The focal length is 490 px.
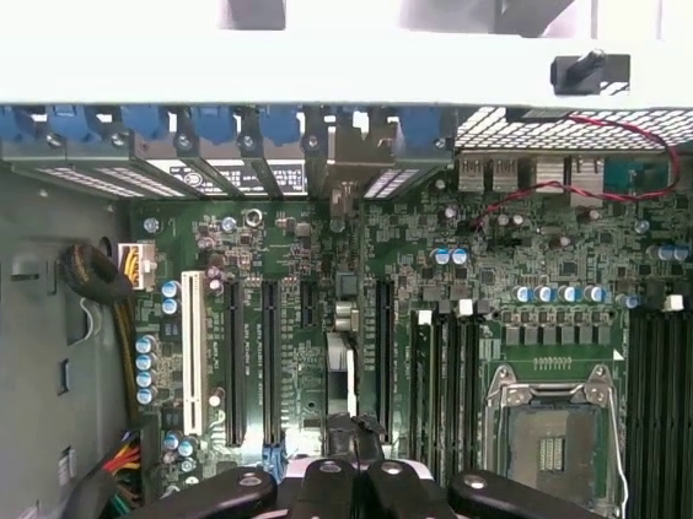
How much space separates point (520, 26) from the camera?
0.275 m

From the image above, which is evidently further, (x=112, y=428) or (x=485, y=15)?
(x=485, y=15)

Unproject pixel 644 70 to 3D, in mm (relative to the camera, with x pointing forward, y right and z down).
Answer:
(120, 72, -45)

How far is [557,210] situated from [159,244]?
219 millimetres

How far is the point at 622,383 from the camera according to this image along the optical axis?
0.275m

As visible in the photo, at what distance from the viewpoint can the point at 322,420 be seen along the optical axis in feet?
0.854

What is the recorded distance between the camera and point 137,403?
0.254 meters

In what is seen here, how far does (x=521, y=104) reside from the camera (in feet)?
0.386

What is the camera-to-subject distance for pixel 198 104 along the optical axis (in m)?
0.114

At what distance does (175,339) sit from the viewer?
25.6cm

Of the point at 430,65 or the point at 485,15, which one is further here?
the point at 485,15

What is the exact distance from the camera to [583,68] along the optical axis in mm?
117

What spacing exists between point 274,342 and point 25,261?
12.7 cm

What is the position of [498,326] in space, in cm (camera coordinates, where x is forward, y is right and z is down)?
(27.0, 8.4, 3.8)

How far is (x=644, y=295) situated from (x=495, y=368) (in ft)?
0.308

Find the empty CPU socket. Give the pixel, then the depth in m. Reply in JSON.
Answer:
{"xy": [552, 439], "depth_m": 0.271}

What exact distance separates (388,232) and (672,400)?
0.616ft

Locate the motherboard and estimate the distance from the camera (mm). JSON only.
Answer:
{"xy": [295, 242], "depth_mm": 263}

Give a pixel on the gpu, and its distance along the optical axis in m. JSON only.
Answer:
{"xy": [342, 361], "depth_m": 0.259}

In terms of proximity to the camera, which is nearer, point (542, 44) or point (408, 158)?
point (542, 44)
